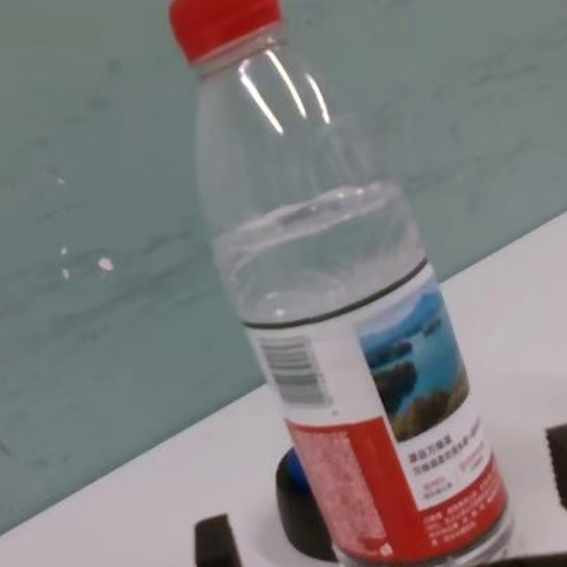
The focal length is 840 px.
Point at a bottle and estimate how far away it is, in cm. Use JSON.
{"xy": [329, 281], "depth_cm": 25.2}
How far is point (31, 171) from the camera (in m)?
0.51
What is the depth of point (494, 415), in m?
0.43
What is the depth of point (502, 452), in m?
0.40
